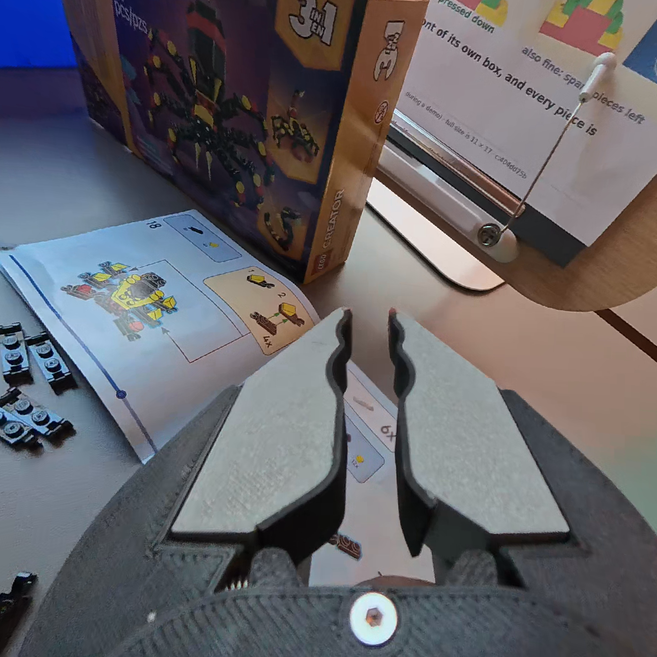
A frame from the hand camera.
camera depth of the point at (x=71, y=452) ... 16 centimeters
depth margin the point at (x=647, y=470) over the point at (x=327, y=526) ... 14 centimeters
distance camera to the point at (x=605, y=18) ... 18 centimeters
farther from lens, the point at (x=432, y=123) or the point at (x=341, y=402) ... The point at (x=432, y=123)
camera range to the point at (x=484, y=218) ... 19 centimeters
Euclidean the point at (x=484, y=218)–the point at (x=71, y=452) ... 21 centimeters
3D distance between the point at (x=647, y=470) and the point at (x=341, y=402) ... 23 centimeters
